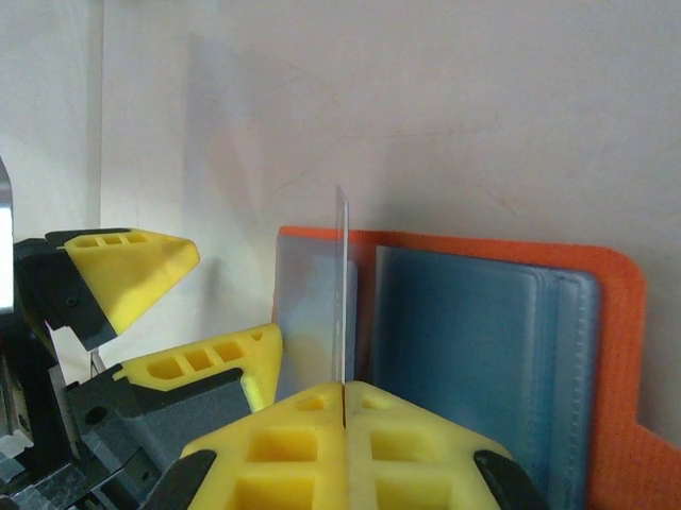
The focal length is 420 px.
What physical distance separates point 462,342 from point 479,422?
0.020m

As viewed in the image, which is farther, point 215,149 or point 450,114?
point 215,149

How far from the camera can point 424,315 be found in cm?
11.6

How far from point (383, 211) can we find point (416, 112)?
33 mm

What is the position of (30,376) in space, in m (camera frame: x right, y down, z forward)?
(-0.115, 0.046, 0.155)

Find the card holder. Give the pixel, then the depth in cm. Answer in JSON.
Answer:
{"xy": [612, 351], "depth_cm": 8.2}

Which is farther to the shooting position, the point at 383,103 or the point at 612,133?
the point at 383,103

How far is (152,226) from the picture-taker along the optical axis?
361 mm

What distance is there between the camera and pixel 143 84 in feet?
1.245

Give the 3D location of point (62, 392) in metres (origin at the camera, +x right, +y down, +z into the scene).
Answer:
(-0.103, 0.051, 0.154)

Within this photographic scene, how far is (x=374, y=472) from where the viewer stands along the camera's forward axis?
5.9 cm

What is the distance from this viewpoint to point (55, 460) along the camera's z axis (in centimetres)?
13.2

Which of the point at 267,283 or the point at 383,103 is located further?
the point at 267,283

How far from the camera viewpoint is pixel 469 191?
4.50 inches

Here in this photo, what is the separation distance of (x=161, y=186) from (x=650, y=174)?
33.3cm

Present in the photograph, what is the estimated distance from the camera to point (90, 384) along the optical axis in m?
0.129

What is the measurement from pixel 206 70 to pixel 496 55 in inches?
8.15

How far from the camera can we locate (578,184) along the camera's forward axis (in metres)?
0.092
